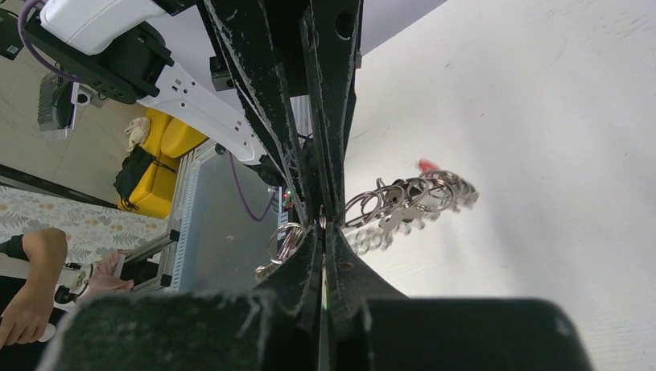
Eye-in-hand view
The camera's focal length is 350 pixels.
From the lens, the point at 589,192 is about 39.0 cm away.
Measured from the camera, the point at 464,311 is 3.2 cm away.
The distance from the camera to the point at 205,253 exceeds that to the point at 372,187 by 23.3 cm.
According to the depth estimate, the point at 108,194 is 249.7 cm from the camera.
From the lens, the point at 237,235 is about 77.3 cm away.
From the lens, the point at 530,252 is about 40.3 cm away.
